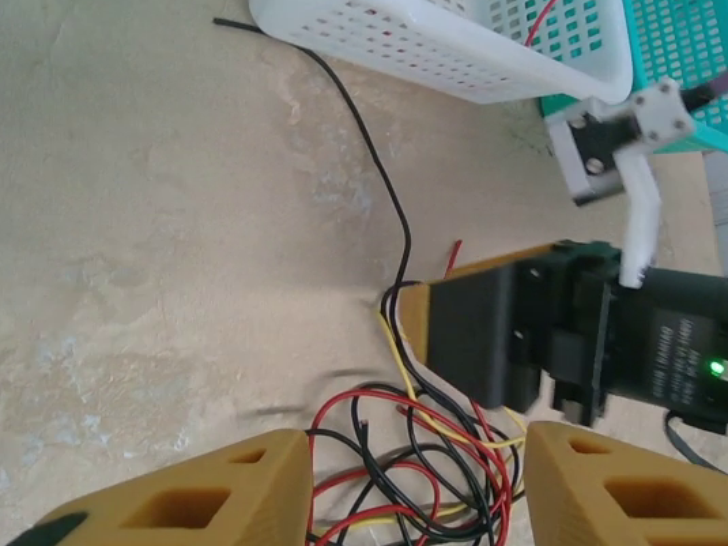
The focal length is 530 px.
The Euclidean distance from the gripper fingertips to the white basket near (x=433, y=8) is 19.7 centimetres.
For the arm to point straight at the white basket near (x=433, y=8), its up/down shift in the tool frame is 6.7 centimetres up.
